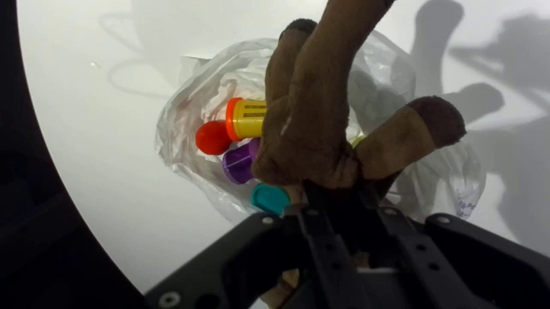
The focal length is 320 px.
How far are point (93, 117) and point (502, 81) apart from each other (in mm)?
539

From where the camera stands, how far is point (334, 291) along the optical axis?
0.251ft

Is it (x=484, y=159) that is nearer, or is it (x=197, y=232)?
(x=484, y=159)

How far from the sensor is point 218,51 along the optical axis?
0.371 meters

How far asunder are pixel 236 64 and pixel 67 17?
11.22 inches

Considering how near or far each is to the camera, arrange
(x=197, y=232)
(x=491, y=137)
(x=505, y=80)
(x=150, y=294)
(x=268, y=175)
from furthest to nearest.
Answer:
1. (x=197, y=232)
2. (x=491, y=137)
3. (x=505, y=80)
4. (x=268, y=175)
5. (x=150, y=294)

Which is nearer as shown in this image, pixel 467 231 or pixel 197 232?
pixel 467 231

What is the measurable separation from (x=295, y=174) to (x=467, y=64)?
0.746 feet

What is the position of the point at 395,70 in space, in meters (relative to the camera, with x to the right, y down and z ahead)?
(0.102, -0.074, 0.270)

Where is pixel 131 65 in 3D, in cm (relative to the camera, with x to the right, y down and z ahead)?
(-19.6, -12.3, 42.7)

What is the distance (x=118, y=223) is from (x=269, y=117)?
1.860 feet

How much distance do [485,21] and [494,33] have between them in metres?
0.013

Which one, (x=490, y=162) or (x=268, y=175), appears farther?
(x=490, y=162)

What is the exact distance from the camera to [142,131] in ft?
1.558

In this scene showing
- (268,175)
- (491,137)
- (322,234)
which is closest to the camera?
(322,234)

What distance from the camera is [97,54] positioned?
442 mm

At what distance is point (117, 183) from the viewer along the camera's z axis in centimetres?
55.2

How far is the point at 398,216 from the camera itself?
12.4 cm

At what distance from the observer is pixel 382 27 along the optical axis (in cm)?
29.6

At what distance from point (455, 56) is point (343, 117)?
0.209 meters

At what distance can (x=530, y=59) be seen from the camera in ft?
0.869

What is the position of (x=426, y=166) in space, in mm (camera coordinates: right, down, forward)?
(142, 9, 298)

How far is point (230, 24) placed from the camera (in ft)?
1.153
